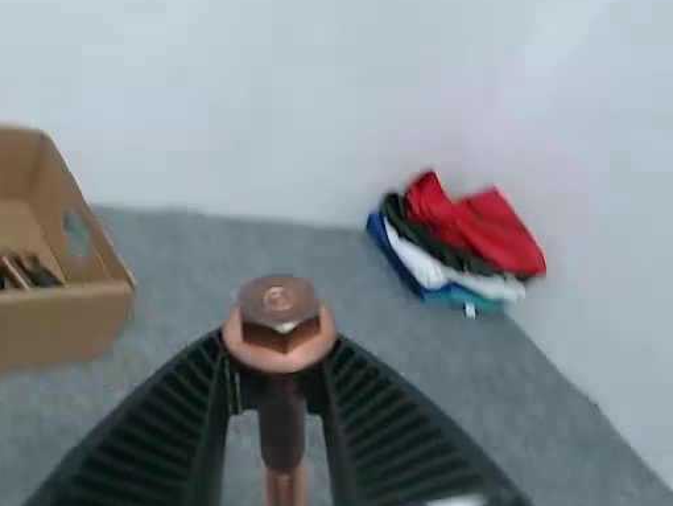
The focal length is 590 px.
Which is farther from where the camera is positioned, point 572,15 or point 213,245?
point 572,15

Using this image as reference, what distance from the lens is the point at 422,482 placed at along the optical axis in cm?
8.2

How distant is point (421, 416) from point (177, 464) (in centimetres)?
3.9

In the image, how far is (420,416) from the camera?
98 mm

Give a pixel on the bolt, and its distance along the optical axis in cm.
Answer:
(279,374), 11.1 cm

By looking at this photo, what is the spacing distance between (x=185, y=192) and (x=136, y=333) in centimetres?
19.4

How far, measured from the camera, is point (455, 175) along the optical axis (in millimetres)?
802

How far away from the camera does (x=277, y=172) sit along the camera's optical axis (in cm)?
63.8

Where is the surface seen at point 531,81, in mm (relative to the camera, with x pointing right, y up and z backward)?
(240, 212, -741)

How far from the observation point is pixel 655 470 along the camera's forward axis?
25.44 inches

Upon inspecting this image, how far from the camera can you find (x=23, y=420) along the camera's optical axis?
1.125 ft

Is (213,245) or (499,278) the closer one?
(213,245)

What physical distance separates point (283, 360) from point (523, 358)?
64.3 centimetres

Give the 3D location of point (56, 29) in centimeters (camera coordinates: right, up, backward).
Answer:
(-20.8, 16.5, -43.1)

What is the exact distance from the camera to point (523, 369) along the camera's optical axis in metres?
0.685

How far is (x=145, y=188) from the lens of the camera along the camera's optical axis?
0.564 metres

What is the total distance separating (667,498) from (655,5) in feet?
1.664
